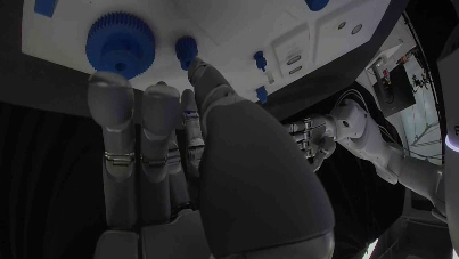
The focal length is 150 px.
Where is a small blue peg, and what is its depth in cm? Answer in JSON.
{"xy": [186, 49], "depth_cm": 13.4}
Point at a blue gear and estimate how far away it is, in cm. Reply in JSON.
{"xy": [122, 43], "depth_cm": 9.9}
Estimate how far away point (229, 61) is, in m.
0.192
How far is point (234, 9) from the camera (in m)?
0.109
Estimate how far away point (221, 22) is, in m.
0.117
